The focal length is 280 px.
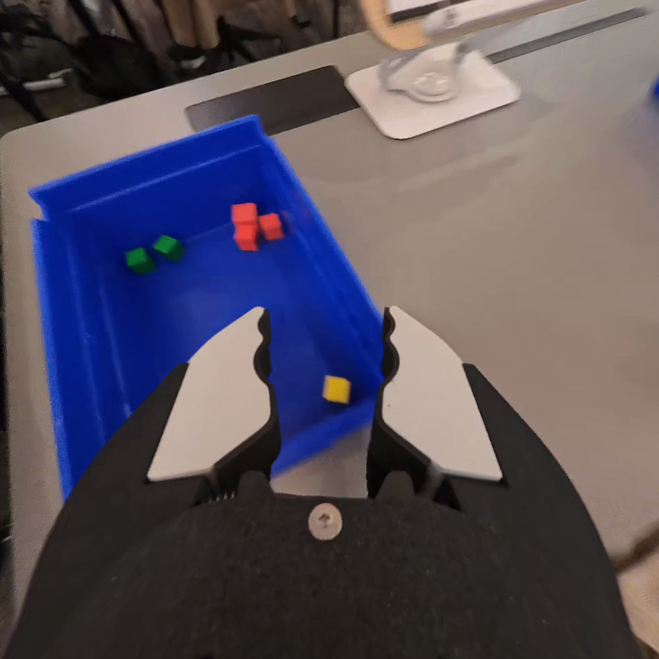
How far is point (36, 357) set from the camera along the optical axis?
0.292m

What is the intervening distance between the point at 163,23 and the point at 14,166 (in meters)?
2.379

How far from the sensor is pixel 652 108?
404 mm

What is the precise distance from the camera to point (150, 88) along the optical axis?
1.444m

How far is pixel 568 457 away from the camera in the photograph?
0.811ft

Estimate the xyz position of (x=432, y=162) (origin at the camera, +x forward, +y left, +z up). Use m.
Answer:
(0.377, -0.141, 0.228)

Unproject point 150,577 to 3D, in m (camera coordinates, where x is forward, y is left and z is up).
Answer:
(0.043, 0.028, -0.038)

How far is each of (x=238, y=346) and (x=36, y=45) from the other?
2967mm

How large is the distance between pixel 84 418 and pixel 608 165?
2.065 ft

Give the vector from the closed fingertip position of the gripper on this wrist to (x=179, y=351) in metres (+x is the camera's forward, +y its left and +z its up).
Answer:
(0.146, 0.155, -0.032)

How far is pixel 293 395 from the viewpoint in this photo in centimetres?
27.1

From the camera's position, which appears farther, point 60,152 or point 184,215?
point 60,152

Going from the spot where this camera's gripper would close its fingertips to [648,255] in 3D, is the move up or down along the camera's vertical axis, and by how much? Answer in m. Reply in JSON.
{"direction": "up", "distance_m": 0.075}

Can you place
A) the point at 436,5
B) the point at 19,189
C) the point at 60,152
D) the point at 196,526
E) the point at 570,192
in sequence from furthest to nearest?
the point at 60,152, the point at 19,189, the point at 570,192, the point at 436,5, the point at 196,526

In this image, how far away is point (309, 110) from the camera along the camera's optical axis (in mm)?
422

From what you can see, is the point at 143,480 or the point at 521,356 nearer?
the point at 143,480

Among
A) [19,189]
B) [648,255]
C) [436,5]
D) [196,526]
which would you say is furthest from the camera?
[19,189]

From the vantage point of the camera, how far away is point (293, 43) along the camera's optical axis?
1.694 meters

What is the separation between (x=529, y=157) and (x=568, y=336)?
0.850 feet

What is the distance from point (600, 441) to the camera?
251 millimetres

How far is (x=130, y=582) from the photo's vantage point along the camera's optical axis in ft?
0.138

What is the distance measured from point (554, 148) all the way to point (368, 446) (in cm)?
46.7

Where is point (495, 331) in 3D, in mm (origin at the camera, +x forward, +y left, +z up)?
(291, -175, -2)

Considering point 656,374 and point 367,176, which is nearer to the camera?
point 656,374

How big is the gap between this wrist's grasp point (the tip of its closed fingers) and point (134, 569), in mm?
114

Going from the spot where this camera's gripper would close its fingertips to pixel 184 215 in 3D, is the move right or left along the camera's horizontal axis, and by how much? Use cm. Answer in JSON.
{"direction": "left", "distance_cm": 16.2}

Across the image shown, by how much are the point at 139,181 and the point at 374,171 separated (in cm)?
27.7
